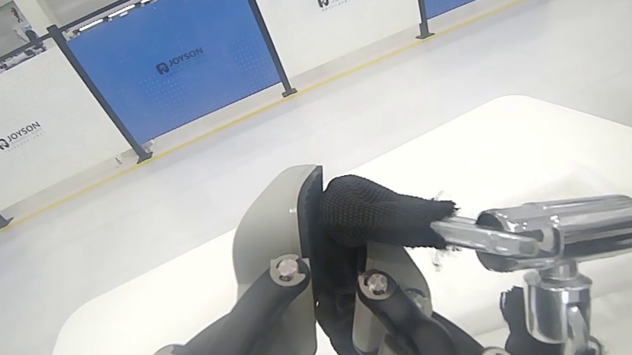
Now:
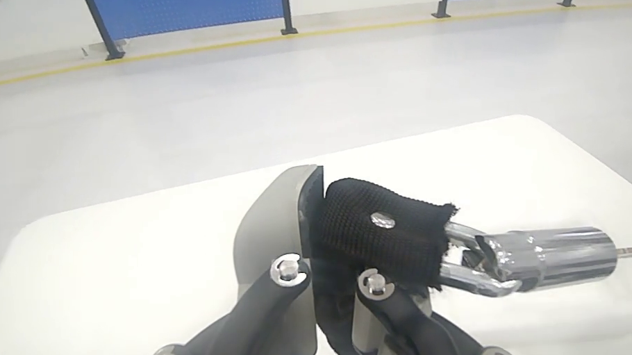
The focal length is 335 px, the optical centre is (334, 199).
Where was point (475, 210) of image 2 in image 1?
[472, 196]
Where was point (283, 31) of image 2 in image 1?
[284, 94]
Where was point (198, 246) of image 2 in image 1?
[217, 296]
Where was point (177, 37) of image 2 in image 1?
[194, 126]
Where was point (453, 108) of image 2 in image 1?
[459, 114]
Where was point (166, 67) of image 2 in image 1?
[189, 154]
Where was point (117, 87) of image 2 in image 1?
[150, 183]
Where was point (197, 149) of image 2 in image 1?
[228, 218]
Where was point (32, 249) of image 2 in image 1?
[77, 333]
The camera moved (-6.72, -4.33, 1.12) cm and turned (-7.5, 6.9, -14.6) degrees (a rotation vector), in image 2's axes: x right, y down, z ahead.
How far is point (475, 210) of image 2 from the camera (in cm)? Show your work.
Same point in image 1: (472, 196)
Lens distortion: small
Without the rotation = (472, 196) rotated by (7.5, -6.9, 14.6) degrees = (429, 182)
Parallax in x = 429 - 475 = -46 px
Pixels from centre = 429 - 334 = 95 px
Depth = (focal length * move right - pixels from centre * move ahead) / parallax = (335 * (-6.72) - 95 * 1.12) / (-46) = (-2251.2 - 106.4) / (-46) = -2357.6 / (-46) = 51.3 cm
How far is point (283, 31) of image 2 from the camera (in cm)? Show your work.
Same point in image 1: (284, 94)
Lens distortion: small
Without the rotation = (284, 94) rotated by (7.5, -6.9, 14.6) degrees = (275, 25)
Parallax in x = 275 - 283 = -8 px, too small to triangulate
Estimated depth ≈ 301.6 cm
